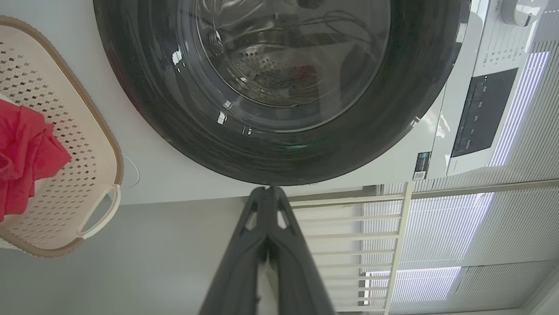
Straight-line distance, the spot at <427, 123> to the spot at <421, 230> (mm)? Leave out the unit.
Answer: 1854
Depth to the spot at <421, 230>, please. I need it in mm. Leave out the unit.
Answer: 1985
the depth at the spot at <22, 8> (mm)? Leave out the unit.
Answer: 362
